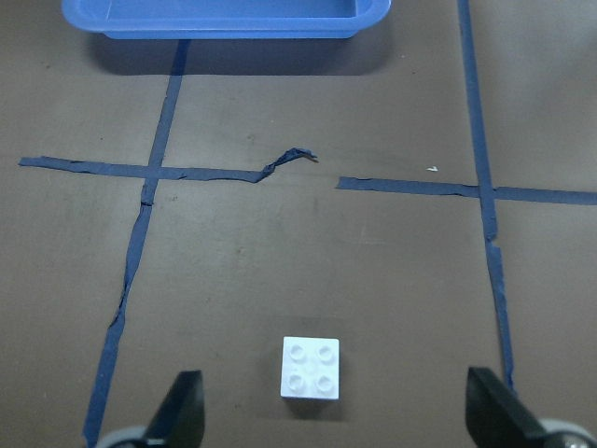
width of the loose white block located at (311,367) ... 3.2 cm
measured depth of the loose white block located at (311,367) ... 23.8 cm
